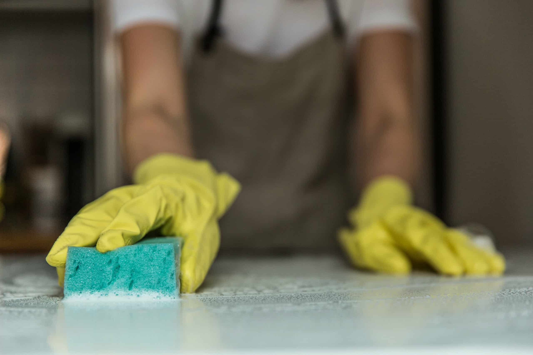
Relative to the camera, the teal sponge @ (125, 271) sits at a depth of 58 cm.
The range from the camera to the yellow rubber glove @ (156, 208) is 63 cm.
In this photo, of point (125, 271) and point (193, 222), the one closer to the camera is point (125, 271).
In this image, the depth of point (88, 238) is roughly 60 cm.
